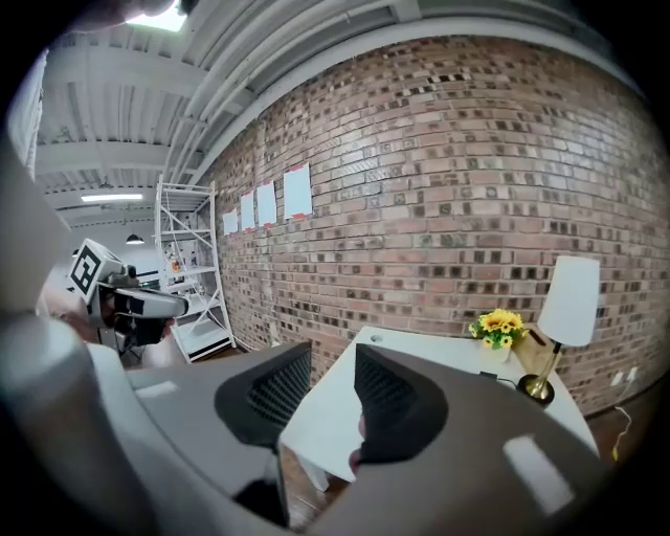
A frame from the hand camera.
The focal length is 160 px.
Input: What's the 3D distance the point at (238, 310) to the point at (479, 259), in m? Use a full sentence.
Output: The 3D distance between the point at (238, 310) and the point at (479, 259) comes to 1.90 metres.
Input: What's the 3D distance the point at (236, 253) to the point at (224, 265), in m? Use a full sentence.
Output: The 3D distance between the point at (236, 253) and the point at (224, 265) comes to 0.33 metres.
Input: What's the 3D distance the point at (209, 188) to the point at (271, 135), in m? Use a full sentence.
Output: The 3D distance between the point at (209, 188) and the point at (271, 135) comes to 1.05 metres.
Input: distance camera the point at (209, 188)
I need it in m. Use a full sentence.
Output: Seen from the camera, the point at (209, 188) lies at a depth of 1.38 metres.
